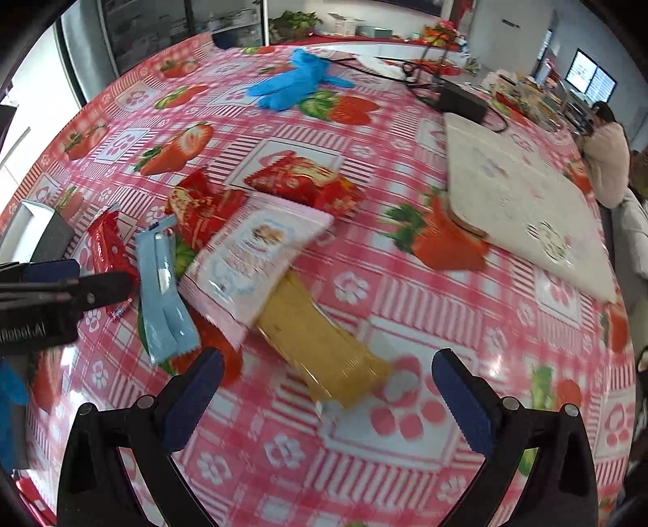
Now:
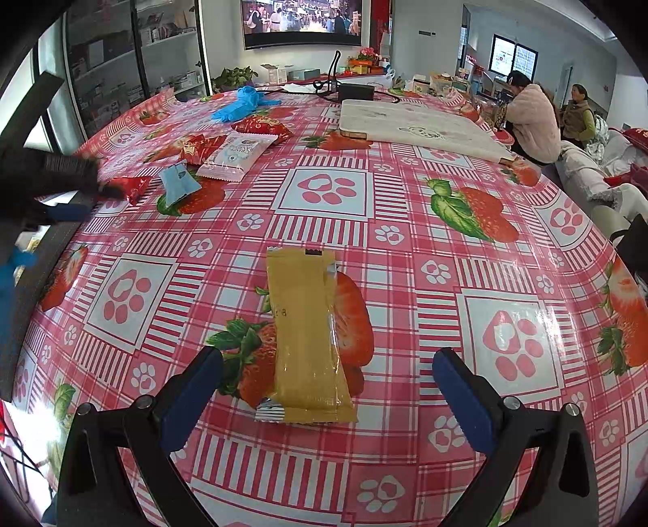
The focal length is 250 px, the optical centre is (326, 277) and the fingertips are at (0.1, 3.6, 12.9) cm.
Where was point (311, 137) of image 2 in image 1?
[401, 207]
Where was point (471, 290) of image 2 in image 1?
out of view
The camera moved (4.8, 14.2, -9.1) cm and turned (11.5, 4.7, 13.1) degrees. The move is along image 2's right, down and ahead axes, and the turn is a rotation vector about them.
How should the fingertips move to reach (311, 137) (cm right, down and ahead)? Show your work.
In image 1: (401, 207)
Lens distortion: too large to triangulate
Estimated depth ≈ 26.2 cm
Right of the camera ≈ -1.8 cm
Down from the camera ≈ -16.5 cm
From the fingertips = (right, down, depth) − fingertips = (-1.8, -16.5, 26.2) − (0.1, 3.6, 12.9) = (-1.9, -20.1, 13.3) cm
Between the fingers? no
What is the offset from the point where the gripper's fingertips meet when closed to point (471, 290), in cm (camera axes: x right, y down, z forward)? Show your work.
In image 1: out of view, so can't triangulate
Estimated depth ≈ 13.3 cm
Right of the camera ≈ 8.7 cm
Down from the camera ≈ 0.8 cm
From the fingertips = (right, down, depth) − fingertips = (8.7, 0.8, 13.3) − (0.1, 3.6, 12.9) = (8.6, -2.8, 0.4) cm
Between the fingers? no
